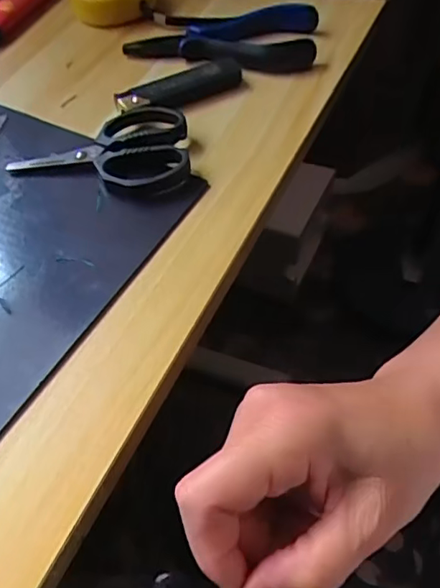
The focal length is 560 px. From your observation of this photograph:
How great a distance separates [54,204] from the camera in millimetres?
297

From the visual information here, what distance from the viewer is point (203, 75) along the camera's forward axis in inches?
13.84

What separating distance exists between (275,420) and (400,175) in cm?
140.0

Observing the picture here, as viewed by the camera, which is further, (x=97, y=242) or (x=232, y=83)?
(x=232, y=83)

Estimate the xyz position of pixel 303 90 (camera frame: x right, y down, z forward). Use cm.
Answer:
(5.2, -12.5, 35.9)

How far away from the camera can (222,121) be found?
0.335 metres

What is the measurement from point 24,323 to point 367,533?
0.169 metres

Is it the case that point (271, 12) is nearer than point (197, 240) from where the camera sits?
No

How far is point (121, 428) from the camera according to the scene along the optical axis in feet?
0.717

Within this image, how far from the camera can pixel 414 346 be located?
0.974ft

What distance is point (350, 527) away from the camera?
20.5cm

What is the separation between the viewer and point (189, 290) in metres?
0.264

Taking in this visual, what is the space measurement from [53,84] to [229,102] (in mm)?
123

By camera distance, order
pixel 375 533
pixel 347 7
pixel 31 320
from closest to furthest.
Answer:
pixel 375 533 → pixel 31 320 → pixel 347 7

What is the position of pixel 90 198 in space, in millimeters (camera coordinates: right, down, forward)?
(-69, -50, 297)

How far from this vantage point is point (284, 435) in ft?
0.658

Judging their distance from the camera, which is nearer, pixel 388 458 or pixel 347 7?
pixel 388 458

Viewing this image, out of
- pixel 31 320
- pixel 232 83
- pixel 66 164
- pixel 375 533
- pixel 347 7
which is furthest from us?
pixel 347 7

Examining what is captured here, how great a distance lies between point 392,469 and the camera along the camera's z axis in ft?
0.690

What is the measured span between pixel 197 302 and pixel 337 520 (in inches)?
4.39

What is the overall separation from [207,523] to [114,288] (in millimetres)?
117

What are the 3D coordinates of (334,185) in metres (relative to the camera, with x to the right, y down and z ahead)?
(0.299, -0.282, 1.501)

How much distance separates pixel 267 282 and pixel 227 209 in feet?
3.111
